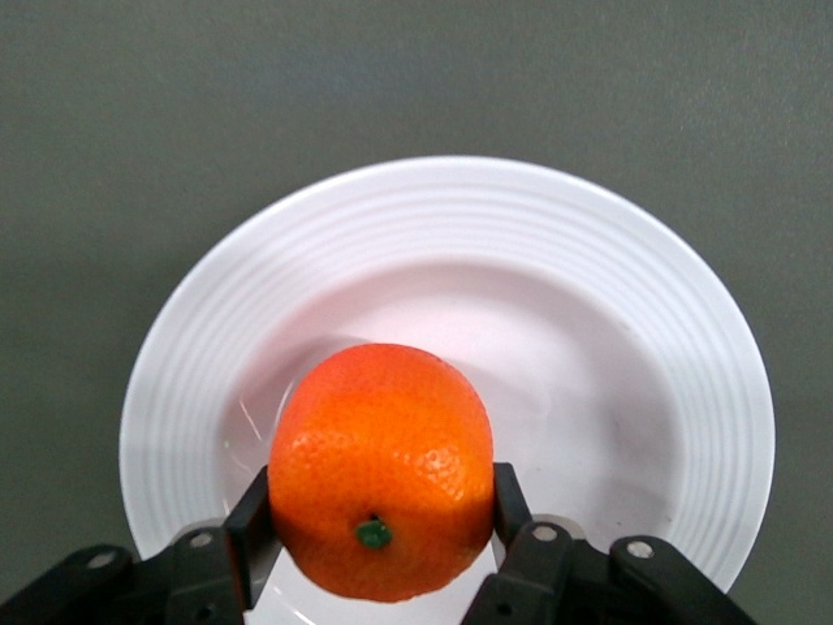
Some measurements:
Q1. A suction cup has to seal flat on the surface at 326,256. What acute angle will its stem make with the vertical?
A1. 11°

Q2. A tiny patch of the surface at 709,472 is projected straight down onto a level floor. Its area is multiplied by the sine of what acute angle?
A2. 79°

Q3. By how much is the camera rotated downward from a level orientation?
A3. 76°

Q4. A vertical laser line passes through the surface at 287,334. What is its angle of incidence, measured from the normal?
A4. 38°

